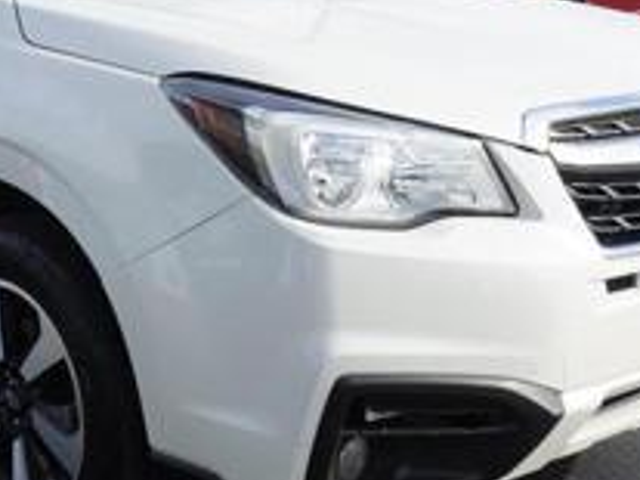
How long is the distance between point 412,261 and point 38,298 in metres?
0.83

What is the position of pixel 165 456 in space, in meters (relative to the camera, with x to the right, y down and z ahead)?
(-0.30, 0.42, 2.66)

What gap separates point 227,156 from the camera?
249 centimetres

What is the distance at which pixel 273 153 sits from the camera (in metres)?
2.46

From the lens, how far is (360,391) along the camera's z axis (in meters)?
2.47

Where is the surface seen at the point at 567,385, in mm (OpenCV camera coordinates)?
(451, 268, 2604)

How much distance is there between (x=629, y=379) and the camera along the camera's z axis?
2.72 metres

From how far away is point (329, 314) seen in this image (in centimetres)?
242

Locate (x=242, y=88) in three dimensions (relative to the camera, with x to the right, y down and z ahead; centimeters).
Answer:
(-15, -28, 254)

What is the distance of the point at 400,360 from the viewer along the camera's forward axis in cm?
248

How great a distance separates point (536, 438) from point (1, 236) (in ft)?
3.87

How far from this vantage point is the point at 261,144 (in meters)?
2.47

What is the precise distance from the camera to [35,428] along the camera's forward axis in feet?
9.80

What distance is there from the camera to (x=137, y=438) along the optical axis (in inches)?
107

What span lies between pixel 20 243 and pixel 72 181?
0.25m

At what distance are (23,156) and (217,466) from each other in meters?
0.77
